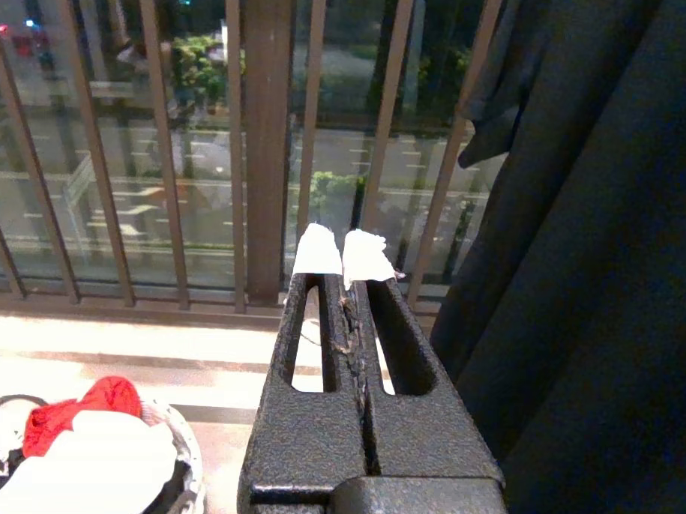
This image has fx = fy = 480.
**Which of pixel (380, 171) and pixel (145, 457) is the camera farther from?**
pixel (380, 171)

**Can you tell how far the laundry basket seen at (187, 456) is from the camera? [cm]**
83.9 centimetres

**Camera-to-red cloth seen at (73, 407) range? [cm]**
83.5 centimetres

